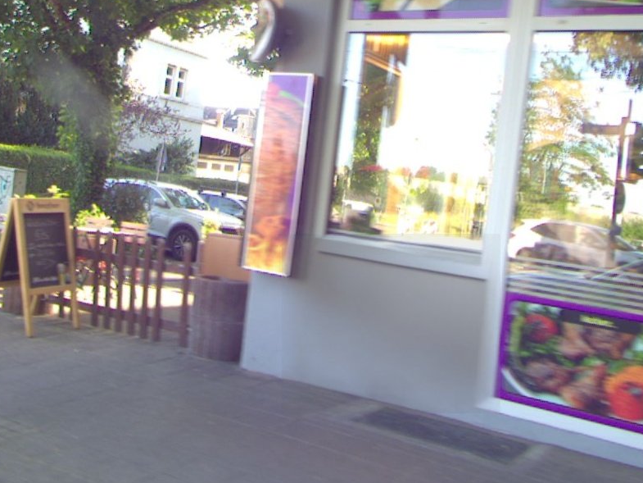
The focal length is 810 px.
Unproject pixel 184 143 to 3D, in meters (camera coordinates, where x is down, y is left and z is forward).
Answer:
(-4.96, 7.20, 41.66)

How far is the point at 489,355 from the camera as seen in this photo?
5.35 metres

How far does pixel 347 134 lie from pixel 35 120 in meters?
31.0

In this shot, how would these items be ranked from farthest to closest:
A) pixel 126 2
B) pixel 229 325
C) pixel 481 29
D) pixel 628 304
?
pixel 126 2 → pixel 229 325 → pixel 481 29 → pixel 628 304

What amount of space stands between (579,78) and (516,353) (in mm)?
4346

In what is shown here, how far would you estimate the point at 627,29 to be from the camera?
16.2ft

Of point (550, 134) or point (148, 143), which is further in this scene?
point (148, 143)

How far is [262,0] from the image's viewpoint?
232 inches

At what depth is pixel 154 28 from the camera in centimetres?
1561

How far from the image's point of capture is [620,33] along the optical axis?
4.94 m

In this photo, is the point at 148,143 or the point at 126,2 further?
the point at 148,143

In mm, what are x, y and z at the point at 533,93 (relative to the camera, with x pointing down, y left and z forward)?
(-915, -1346, 5257)

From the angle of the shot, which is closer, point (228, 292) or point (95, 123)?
point (228, 292)

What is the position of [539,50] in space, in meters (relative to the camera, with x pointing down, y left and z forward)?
(-1.19, -1.39, 5.29)

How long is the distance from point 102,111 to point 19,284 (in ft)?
26.6

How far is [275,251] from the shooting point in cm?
583

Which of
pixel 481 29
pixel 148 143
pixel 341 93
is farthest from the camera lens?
pixel 148 143

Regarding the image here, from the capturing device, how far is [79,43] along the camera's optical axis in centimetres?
1348

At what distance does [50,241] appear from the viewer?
22.7ft

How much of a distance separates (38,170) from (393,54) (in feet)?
77.8

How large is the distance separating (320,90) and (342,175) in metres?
0.64

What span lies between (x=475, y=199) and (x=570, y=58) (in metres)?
1.72

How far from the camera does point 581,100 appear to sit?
8581mm
